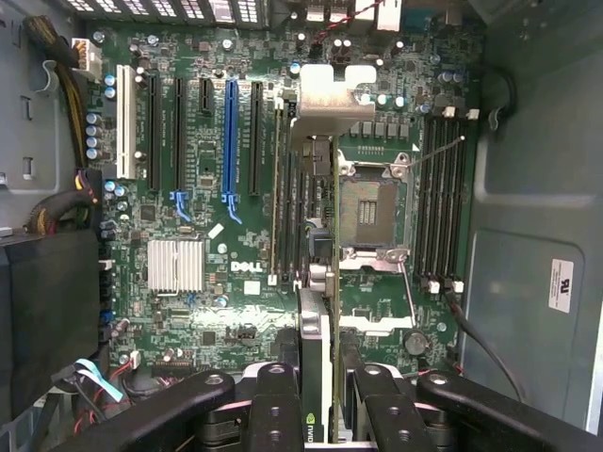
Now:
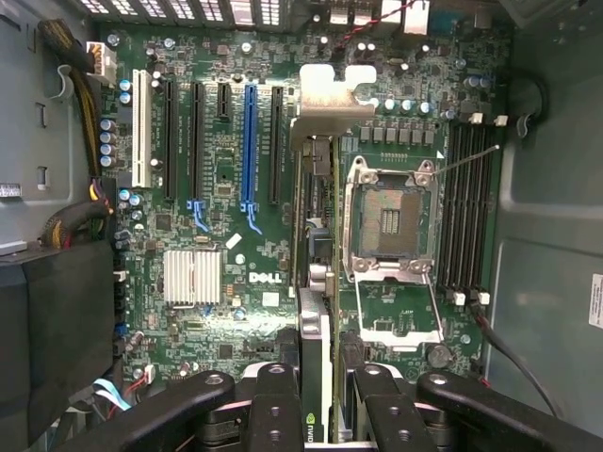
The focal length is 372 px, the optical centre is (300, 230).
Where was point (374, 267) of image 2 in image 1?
[352, 257]
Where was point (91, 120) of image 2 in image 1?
[77, 113]
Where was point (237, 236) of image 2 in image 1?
[219, 226]
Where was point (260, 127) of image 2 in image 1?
[241, 121]
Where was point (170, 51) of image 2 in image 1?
[153, 47]
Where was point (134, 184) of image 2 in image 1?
[119, 175]
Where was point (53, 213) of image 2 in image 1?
[38, 201]
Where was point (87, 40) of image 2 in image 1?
[72, 36]
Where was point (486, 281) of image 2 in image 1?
[461, 270]
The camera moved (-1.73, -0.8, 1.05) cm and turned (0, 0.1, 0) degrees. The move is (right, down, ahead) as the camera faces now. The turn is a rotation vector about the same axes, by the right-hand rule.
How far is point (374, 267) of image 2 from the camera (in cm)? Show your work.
Same point in image 1: (352, 257)
Lens distortion: small
Corrected for the turn = (352, 257) rotated by (0, -0.1, 0) degrees = (351, 257)
Parallax in x = 351 - 374 = -23 px
Pixels from centre = 351 - 300 = 51 px
Depth = (focal length * move right - pixels from centre * move ahead) / parallax = (372 * (-1.73) - 51 * 1.05) / (-23) = (-643.56 - 53.55) / (-23) = -697.11 / (-23) = 30.3 cm
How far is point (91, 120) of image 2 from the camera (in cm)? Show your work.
Same point in image 1: (77, 113)
Lens distortion: small
Corrected for the turn = (77, 113) rotated by (0, -0.1, 0) degrees = (76, 113)
Parallax in x = 76 - 91 = -15 px
Pixels from centre = 76 - 300 = -224 px
Depth = (focal length * move right - pixels from centre * move ahead) / parallax = (372 * (-1.73) - (-224) * 1.05) / (-15) = (-643.56 - (-235.2)) / (-15) = -408.36 / (-15) = 27.2 cm
